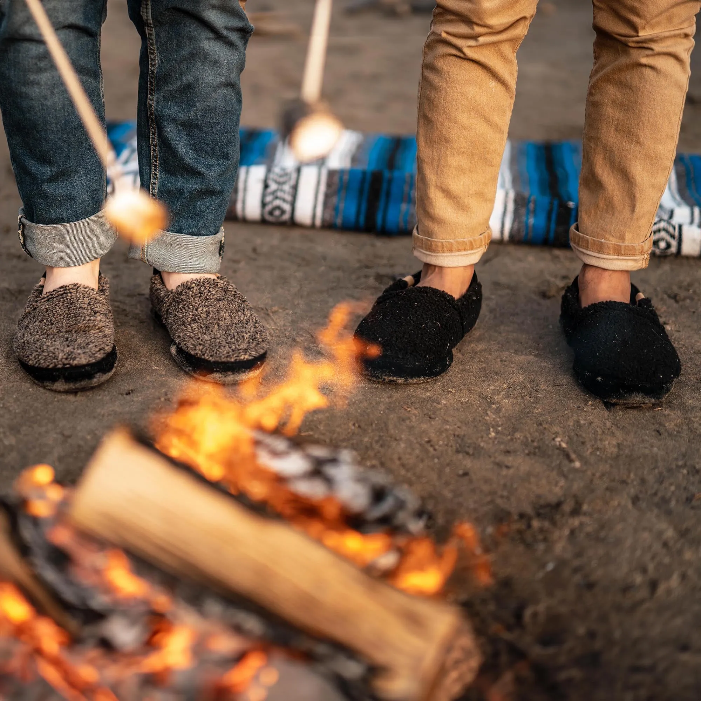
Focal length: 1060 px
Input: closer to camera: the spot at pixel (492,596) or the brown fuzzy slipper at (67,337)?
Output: The spot at pixel (492,596)
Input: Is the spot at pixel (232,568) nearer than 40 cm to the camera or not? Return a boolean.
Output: False
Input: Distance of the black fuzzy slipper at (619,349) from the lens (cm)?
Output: 116.5 cm
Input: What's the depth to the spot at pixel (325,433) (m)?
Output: 1.125 m
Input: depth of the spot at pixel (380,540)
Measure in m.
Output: 0.956 m
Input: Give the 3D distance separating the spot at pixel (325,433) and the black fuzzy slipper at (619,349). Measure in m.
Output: 0.337 m
